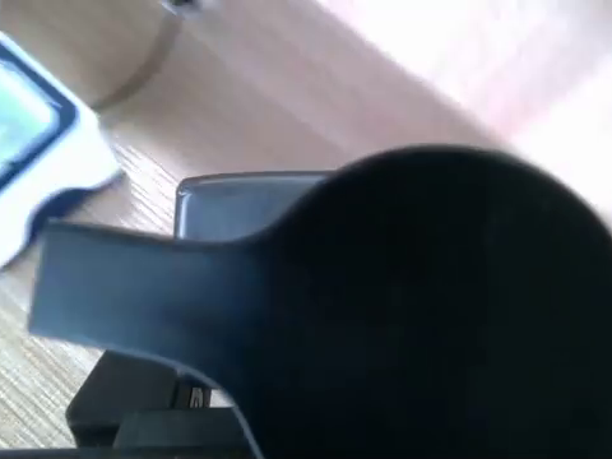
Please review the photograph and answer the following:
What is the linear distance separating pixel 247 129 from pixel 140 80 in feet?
0.306

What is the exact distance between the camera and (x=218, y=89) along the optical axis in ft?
1.134

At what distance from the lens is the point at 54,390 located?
248 mm

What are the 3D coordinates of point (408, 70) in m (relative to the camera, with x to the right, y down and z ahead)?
(0.086, -0.134, 0.352)

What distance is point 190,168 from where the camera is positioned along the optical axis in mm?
316

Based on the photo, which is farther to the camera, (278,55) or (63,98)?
(278,55)

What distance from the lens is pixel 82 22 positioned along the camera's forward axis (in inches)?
13.33

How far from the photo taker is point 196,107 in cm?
33.5

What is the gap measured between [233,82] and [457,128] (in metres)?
0.194

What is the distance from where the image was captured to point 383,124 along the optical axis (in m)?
0.369

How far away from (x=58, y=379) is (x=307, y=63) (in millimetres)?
310

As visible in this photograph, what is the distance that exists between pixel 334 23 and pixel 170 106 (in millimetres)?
160

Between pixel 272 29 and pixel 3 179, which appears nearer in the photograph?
pixel 3 179

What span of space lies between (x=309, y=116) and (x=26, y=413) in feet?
0.940

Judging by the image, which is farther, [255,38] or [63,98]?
[255,38]

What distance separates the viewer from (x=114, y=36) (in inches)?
13.42

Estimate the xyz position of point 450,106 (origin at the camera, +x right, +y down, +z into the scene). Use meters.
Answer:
(0.124, -0.105, 0.358)

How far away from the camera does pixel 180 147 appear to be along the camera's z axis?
320mm

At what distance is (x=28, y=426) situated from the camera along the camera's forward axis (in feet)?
0.786

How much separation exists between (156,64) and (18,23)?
108 millimetres

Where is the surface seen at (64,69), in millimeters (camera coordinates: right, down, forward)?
(-187, -124, 320)
